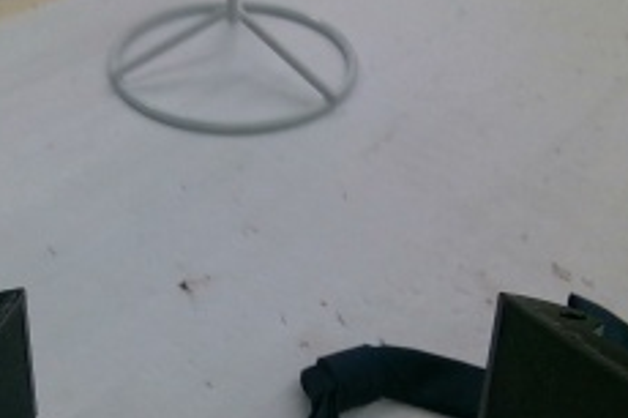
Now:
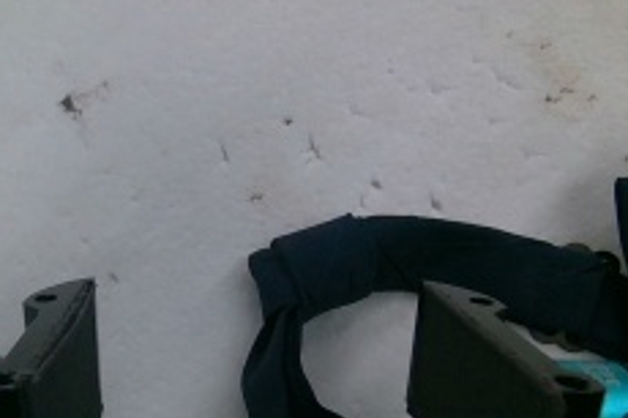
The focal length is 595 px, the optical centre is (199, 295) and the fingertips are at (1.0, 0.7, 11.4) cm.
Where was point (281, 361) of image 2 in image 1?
out of view
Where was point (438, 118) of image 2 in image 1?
[419, 308]
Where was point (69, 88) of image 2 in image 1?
[185, 277]
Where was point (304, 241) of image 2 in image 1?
[339, 357]
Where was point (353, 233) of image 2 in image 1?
[370, 354]
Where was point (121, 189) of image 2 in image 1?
[216, 334]
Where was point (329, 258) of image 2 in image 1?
[355, 365]
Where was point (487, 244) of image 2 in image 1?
[456, 371]
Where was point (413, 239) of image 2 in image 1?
[409, 362]
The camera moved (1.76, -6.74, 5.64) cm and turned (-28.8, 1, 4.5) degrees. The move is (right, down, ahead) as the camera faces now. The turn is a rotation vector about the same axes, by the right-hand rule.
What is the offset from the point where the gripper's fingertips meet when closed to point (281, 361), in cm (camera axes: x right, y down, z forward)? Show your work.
In image 1: out of view, so can't triangulate
Depth ≈ 12.6 cm
Right of the camera = (x − centre x) × depth / focal length = (281 − 199) × 12.6 / 595 = 1.7 cm
Down from the camera = (y − centre y) × depth / focal length = (361 − 295) × 12.6 / 595 = 1.4 cm
Offset = (right, down, depth) − fingertips = (1.7, 1.4, 12.6) − (1.0, 0.7, 11.4) = (0.7, 0.7, 1.2) cm
Would closing now pinch that exact spot? maybe
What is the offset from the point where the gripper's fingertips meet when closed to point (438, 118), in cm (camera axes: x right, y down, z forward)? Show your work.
In image 1: (419, 308)
Lens distortion: small
Corrected for the turn = (419, 308) rotated by (28.8, -1, -4.5) degrees = (423, -35)
Shift in y = -35 − 118 = -153 px
Pixels from centre = -35 − 295 = -330 px
Depth = (focal length × move down − pixels from centre × move ahead) / shift = (595 × (-6.74) − (-330) × 5.64) / (-153) = (-4010.3 − (-1861.2)) / (-153) = -2149.1 / (-153) = 14.0 cm
Right of the camera = (x − centre x) × depth / focal length = (438 − 199) × 14.0 / 595 = 5.6 cm
Down from the camera = (y − centre y) × depth / focal length = (118 − 295) × 14.0 / 595 = -4.2 cm
Offset = (right, down, depth) − fingertips = (5.6, -4.2, 14.0) − (1.0, 0.7, 11.4) = (4.6, -4.9, 2.6) cm
Would closing now pinch that exact spot? no
